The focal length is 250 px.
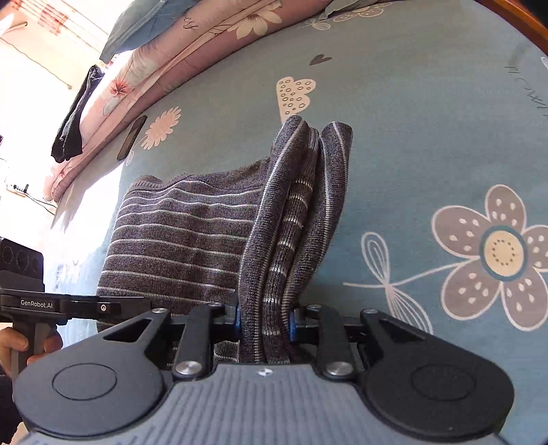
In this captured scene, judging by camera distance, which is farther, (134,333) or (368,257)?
(368,257)

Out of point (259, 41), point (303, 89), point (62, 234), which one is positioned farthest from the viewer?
point (62, 234)

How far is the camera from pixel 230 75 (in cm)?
52.9

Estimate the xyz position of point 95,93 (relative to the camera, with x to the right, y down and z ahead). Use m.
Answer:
(-0.632, -0.527, 0.683)

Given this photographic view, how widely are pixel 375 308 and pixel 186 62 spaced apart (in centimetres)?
77.1

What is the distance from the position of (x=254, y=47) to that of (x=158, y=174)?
418 millimetres

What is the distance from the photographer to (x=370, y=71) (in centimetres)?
31.7

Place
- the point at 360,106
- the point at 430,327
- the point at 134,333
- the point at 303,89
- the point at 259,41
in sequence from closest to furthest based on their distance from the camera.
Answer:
the point at 134,333, the point at 430,327, the point at 360,106, the point at 303,89, the point at 259,41

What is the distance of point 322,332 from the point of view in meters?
0.08

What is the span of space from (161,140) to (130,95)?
324 millimetres

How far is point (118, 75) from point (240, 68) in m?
0.44

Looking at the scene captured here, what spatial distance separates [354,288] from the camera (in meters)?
0.24

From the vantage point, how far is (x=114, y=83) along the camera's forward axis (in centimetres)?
62.1

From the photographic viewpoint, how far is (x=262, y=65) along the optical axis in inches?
18.71

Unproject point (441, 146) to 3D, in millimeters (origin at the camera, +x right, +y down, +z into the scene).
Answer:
(204, -102, 231)

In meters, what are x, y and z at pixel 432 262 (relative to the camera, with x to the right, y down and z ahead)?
(0.161, 0.026, 0.206)

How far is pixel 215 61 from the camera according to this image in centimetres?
60.8

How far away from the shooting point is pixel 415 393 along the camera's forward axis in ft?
0.14

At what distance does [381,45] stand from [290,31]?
0.933ft

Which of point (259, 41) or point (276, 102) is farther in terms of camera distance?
point (259, 41)

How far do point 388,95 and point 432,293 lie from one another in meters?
0.27

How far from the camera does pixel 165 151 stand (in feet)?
1.75

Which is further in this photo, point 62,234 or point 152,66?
point 62,234
